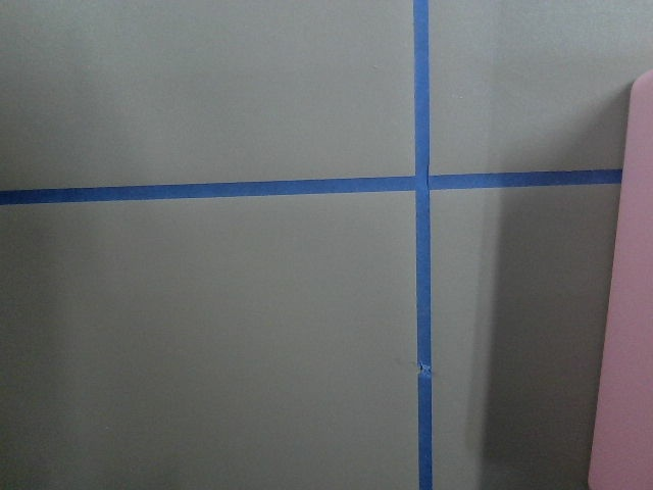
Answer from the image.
the point at (504, 88) z-depth = 12.6 inches
range to the point at (123, 408) = 14.1 inches
viewer distance to the point at (107, 289) = 13.7 inches
